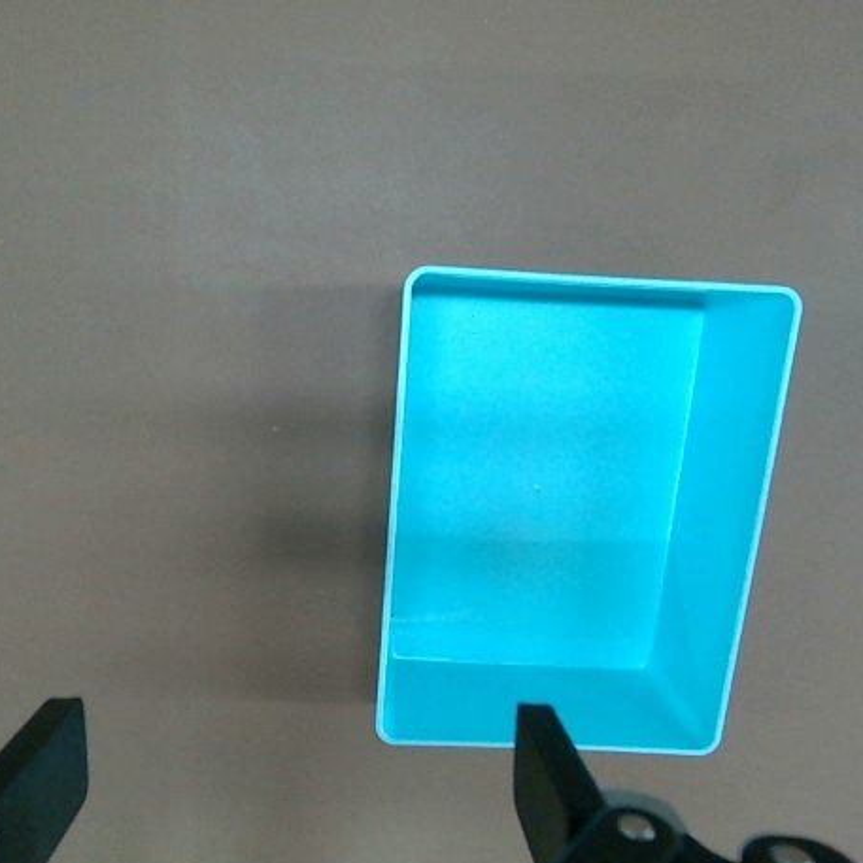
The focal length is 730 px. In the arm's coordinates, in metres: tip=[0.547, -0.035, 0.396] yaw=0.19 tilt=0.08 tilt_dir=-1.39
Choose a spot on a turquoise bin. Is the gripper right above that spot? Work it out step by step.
Turquoise bin: pixel (588, 425)
Going straight down, the gripper lands at: (336, 432)
Gap right in the image ≈ 0.191 m
Gap up in the image ≈ 0.002 m
Image right, in the arm's axes = (cos(yaw), sin(yaw)) = (cos(0.19), sin(0.19)) = (0.982, 0.189)
Image up, in the arm's axes = (-sin(yaw), cos(yaw)) = (-0.189, 0.982)
Move = gap right * image right + gap up * image up = 0.191 * (0.982, 0.189) + 0.002 * (-0.189, 0.982) = (0.187, 0.038) m
Target = tip + move = (0.547, -0.035) + (0.187, 0.038) = (0.734, 0.003) m
Distance to move = sqrt(0.187^2 + 0.038^2) = 0.191 m
Lined up (within 0.02 m)? 0.191 >= 0.02, so no
